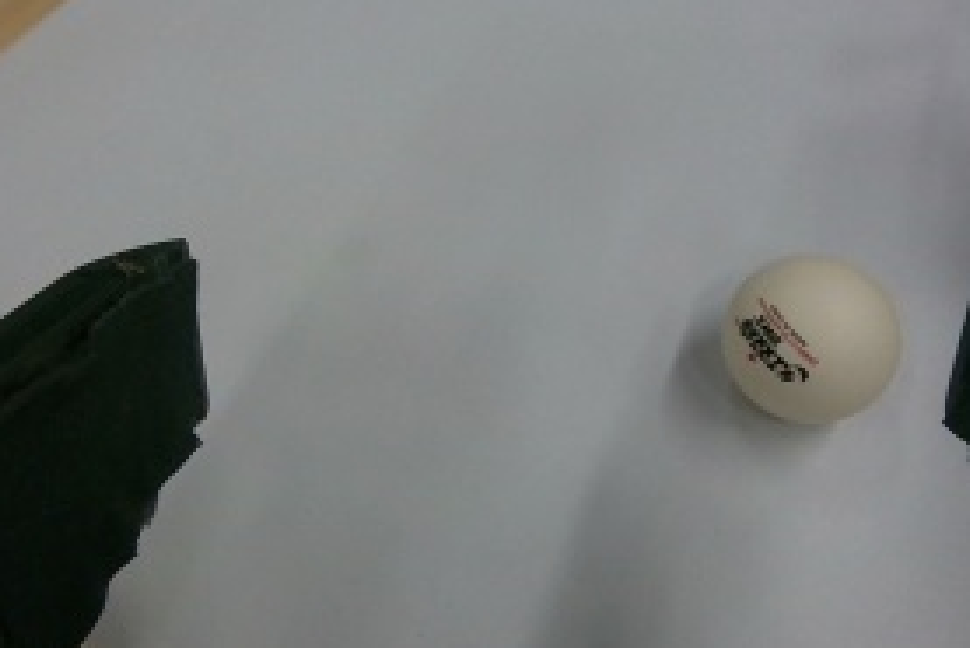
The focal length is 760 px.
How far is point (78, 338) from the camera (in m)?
0.068
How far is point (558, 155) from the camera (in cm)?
24.7
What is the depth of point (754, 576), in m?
0.167
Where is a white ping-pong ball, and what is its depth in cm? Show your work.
Position in the image: (810, 331)
Edges: (751, 278), (874, 402)
Size in pixels = √((874 − 751)² + (402 − 278)²) = 175 px
True size ≈ 3.7 cm
Depth = focal length × true size / size in pixels = 760 × 3.7 / 175 = 16.1 cm
